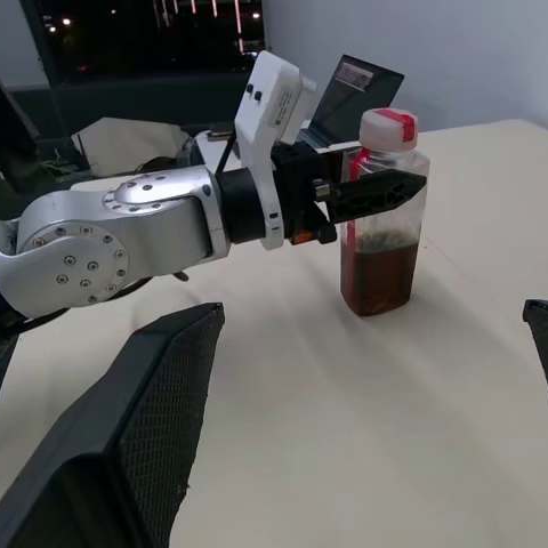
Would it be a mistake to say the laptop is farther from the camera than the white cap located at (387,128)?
no
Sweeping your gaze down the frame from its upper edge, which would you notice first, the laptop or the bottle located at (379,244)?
the laptop
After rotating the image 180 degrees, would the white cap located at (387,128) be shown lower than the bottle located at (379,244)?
yes
